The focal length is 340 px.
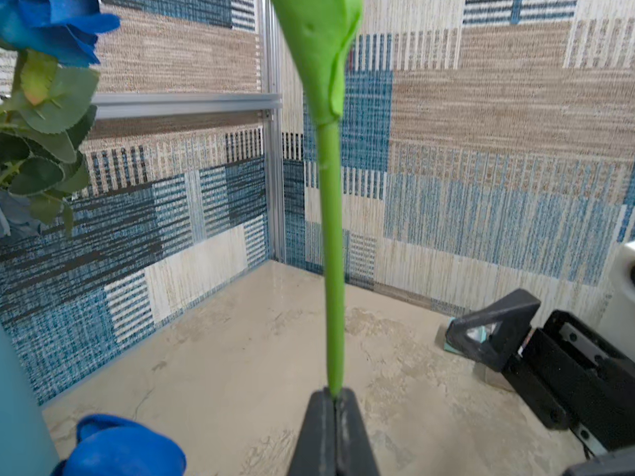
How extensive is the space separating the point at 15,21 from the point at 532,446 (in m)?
0.61

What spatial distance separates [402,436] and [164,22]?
69.2 centimetres

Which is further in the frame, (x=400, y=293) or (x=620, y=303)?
(x=400, y=293)

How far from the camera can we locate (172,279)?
0.69m

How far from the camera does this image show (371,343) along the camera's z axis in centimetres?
61.4

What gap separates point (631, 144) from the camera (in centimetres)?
48.7

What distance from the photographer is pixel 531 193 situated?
0.58m

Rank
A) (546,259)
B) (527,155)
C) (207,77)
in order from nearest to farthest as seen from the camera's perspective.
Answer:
1. (527,155)
2. (546,259)
3. (207,77)

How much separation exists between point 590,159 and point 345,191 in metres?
0.46

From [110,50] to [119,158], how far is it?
15.1 cm

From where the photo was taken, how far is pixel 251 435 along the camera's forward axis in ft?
1.50

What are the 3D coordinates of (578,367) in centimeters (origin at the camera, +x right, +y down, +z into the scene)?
(18.4, 8.5, 23.6)

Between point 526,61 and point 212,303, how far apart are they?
71.1 centimetres

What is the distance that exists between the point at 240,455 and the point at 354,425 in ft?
1.39

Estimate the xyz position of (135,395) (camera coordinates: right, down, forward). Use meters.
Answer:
(-0.265, 0.213, 0.521)

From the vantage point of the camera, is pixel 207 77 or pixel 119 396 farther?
pixel 207 77

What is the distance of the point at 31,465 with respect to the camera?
1.220 feet

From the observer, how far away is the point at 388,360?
57.4 centimetres

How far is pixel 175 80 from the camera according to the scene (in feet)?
1.96

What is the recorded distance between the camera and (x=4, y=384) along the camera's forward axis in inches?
13.42

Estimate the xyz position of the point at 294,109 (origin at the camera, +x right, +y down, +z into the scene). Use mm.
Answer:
(-56, -286, 785)

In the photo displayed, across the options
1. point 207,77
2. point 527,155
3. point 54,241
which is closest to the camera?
point 54,241

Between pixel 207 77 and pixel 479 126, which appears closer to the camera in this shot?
pixel 479 126
